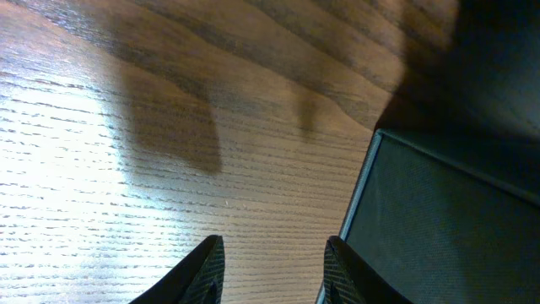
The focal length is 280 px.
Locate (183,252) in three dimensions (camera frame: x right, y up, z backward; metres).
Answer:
(-0.040, -0.046, -0.124)

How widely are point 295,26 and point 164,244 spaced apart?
0.104 meters

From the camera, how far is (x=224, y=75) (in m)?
0.099

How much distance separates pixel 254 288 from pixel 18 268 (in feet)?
0.338

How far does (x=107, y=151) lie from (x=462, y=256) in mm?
130

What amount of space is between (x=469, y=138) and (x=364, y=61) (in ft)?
0.292

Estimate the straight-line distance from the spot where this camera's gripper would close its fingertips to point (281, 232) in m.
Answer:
0.046

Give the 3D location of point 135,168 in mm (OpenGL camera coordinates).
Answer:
(-51, -6, -101)

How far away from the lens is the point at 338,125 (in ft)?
0.414

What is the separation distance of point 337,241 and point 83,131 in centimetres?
9.0

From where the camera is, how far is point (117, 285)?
119 mm

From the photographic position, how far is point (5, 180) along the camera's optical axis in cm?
8.8

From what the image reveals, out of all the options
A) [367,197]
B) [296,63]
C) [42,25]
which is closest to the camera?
[42,25]

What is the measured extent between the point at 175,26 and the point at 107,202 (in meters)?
0.068

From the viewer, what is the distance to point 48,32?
77 millimetres

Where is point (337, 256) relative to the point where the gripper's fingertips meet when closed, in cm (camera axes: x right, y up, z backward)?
(1.9, 0.4, 1.8)

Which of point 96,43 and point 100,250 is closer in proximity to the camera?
point 96,43

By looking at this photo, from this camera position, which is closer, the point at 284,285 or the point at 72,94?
the point at 72,94

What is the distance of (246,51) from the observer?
0.098 m

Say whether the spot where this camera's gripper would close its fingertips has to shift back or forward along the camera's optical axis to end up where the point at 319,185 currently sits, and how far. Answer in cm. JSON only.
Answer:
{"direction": "forward", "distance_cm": 4.1}

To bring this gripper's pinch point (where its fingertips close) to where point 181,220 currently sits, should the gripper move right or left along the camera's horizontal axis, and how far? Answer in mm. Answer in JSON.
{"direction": "left", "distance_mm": 38}

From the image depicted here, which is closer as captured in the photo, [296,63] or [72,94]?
[72,94]

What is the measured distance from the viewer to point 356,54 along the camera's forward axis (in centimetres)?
11.4

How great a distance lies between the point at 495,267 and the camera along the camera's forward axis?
0.087m

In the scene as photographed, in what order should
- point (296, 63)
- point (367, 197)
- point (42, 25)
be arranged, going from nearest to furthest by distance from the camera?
1. point (42, 25)
2. point (296, 63)
3. point (367, 197)

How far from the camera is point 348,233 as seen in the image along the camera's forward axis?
15.3cm

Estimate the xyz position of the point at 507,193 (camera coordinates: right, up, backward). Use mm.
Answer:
(73, -13, -84)
